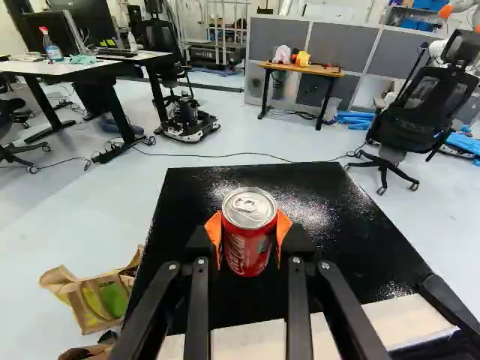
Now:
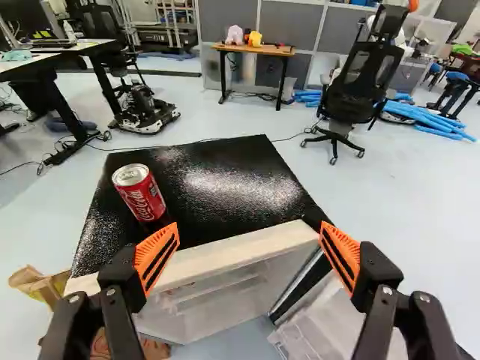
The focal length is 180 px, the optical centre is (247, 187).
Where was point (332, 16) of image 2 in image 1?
[387, 40]
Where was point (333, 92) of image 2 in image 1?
[388, 117]
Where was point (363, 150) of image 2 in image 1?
[417, 182]
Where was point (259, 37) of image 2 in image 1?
[307, 57]
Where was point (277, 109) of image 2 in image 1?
[317, 129]
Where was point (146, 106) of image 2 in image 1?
[191, 116]
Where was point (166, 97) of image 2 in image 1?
[208, 109]
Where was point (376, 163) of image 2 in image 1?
[431, 198]
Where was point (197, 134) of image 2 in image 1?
[235, 147]
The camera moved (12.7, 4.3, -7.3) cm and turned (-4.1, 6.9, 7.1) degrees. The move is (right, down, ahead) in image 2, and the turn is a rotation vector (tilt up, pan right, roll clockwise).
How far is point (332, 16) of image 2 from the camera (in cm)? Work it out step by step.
In image 1: (387, 40)
Lens distortion: too large to triangulate
Depth by eye ≈ 230.8 cm
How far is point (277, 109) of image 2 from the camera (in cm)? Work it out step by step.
In image 1: (317, 129)
Lens distortion: small
Without the rotation = (317, 129) rotated by (4.1, -6.9, -7.1) degrees = (286, 110)
Disparity in x = 286 - 277 = 9 px, too small to triangulate
Depth by eye ≈ 268.4 cm
